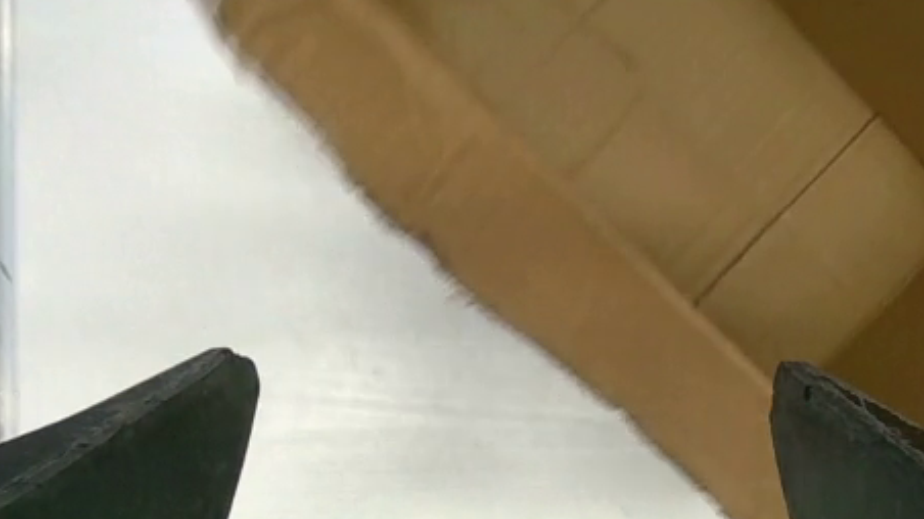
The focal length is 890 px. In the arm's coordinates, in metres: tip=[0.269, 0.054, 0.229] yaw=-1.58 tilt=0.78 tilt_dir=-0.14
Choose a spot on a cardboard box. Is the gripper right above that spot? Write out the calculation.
Cardboard box: pixel (828, 68)
Where the gripper would land: (464, 256)
Error right in the image ~ 0.153 m
Error up in the image ~ 0.078 m
Image right, in the arm's axes = (cos(yaw), sin(yaw)) = (cos(-1.58), sin(-1.58)) = (-0.009, -1.000)
Image up, in the arm's axes = (-sin(yaw), cos(yaw)) = (1.000, -0.009)
Move = error right * image right + error up * image up = 0.153 * (-0.009, -1.000) + 0.078 * (1.000, -0.009) = (0.077, -0.154) m
Target = tip + move = (0.269, 0.054) + (0.077, -0.154) = (0.346, -0.100) m
Length of the move = sqrt(0.077**2 + (-0.154)**2) = 0.172 m
Lined up (within 0.02 m)? 0.172 >= 0.02, so no
